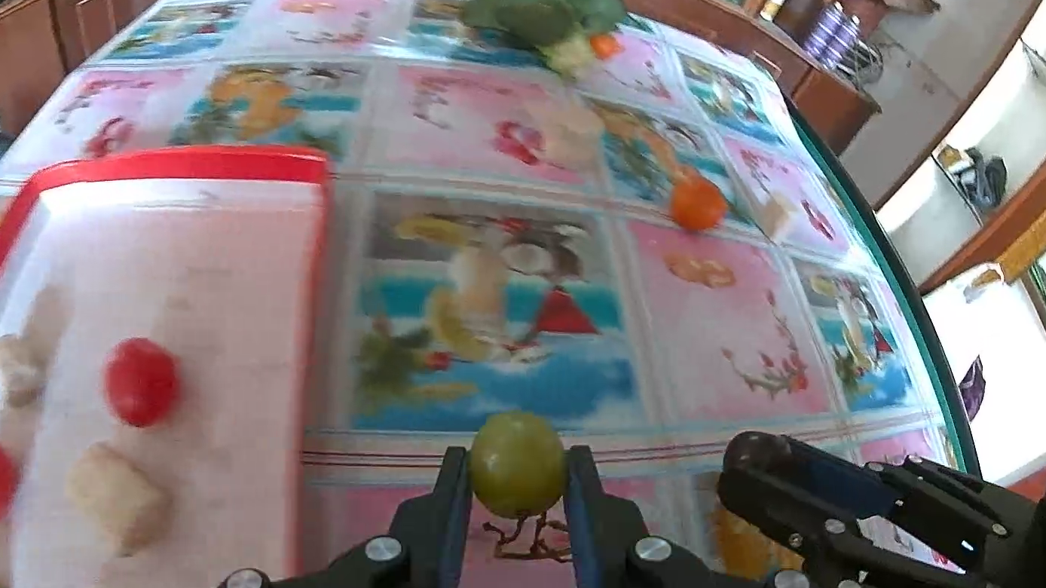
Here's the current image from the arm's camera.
1. If I want a cropped picture showing the green grape at (517, 463) without the orange fruit at (698, 203), should I cut from the left or right side?
Right.
2. If this picture were rotated 90 degrees counterclockwise, which of the green grape at (517, 463) or the orange fruit at (698, 203) would be further left?
The orange fruit.
3. Would 'it's to the left of the orange fruit at (698, 203)' be a correct hint for locating the green grape at (517, 463) in this photo?
Yes.
